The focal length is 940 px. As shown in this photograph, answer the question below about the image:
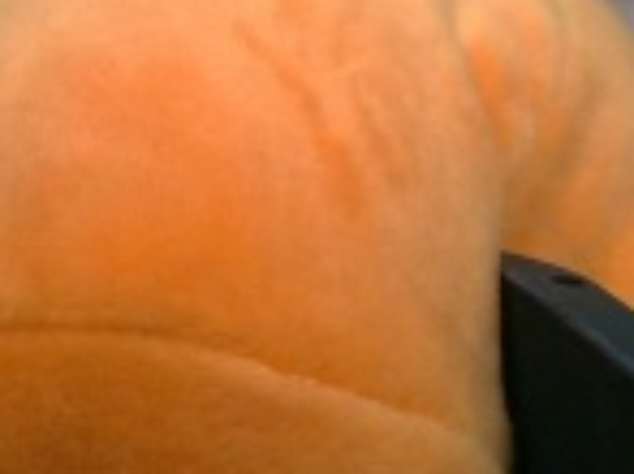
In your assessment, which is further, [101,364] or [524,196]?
[524,196]

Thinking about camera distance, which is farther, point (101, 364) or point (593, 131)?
point (593, 131)

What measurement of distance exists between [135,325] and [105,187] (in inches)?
0.50

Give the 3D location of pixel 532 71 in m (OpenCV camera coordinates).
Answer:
(0.021, -0.017, 0.105)

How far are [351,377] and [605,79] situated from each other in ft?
0.163

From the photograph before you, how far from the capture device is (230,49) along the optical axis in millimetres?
87

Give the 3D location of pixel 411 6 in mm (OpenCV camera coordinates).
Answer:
(9, -23, 97)

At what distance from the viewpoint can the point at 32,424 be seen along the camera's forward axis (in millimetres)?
76

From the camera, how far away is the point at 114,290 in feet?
0.257

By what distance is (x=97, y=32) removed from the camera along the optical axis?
0.284 ft

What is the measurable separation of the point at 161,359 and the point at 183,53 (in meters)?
0.029

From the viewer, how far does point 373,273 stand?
0.277 ft

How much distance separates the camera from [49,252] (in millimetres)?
79

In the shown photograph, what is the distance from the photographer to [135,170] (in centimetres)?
8.2

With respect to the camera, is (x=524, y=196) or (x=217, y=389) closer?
(x=217, y=389)

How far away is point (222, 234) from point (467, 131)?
1.11 inches

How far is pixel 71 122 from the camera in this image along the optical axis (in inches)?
3.27

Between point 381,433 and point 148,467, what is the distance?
0.020 metres

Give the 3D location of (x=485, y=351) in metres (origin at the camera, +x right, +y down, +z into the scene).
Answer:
(0.015, 0.011, 0.092)

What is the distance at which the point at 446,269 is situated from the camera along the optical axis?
0.090 metres

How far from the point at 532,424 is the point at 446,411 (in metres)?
0.010
